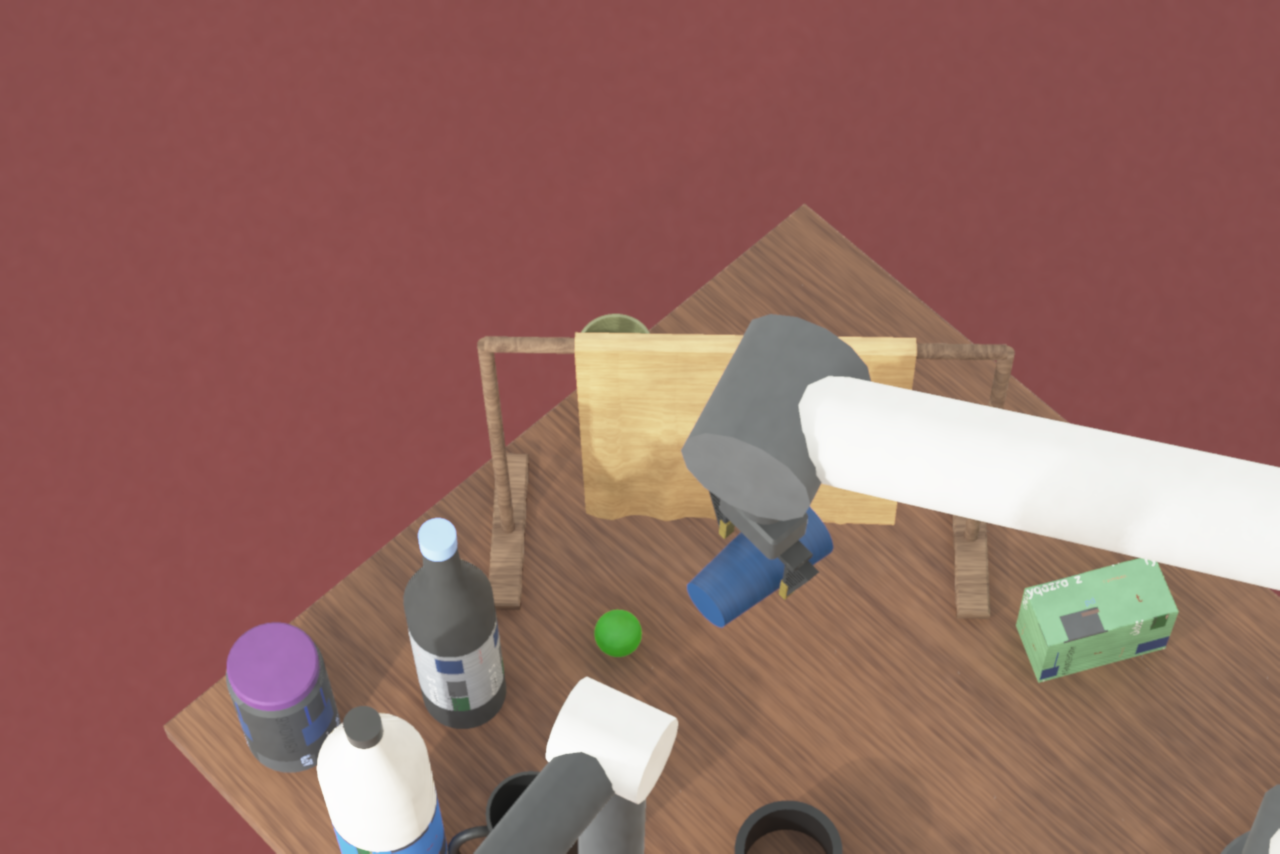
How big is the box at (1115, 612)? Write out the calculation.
Physical size: about 13.7 cm
Endpoints: (1021, 638), (1171, 597)
Size in pixels = sqrt((1171 - 1021)^2 + (638 - 597)^2) = 156 px
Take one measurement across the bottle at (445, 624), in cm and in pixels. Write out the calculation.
Physical size: about 7.4 cm
Endpoints: (409, 630), (496, 617)
Size in pixels = sqrt((496 - 409)^2 + (630 - 617)^2) = 88 px
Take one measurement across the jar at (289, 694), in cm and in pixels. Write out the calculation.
Physical size: about 8.2 cm
Endpoints: (237, 712), (329, 682)
Size in pixels = sqrt((329 - 237)^2 + (712 - 682)^2) = 97 px
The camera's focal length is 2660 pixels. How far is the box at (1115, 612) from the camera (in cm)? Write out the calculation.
Depth = focal length * physical size / size in pixels = 2660 * 13.7 / 156 = 233.6 cm
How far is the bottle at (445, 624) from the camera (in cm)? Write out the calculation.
Depth = focal length * physical size / size in pixels = 2660 * 7.4 / 88 = 223.7 cm
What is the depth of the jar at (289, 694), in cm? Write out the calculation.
Depth = focal length * physical size / size in pixels = 2660 * 8.2 / 97 = 224.9 cm
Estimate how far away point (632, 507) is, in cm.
240.3
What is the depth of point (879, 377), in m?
2.20
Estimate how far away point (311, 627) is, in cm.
243.6
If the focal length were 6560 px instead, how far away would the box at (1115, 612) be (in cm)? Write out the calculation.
Depth = focal length * physical size / size in pixels = 6560 * 13.7 / 156 = 576.1 cm
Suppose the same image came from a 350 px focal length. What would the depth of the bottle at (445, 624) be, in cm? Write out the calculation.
Depth = focal length * physical size / size in pixels = 350 * 7.4 / 88 = 29.4 cm
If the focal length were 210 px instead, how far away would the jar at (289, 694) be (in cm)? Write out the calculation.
Depth = focal length * physical size / size in pixels = 210 * 8.2 / 97 = 17.8 cm
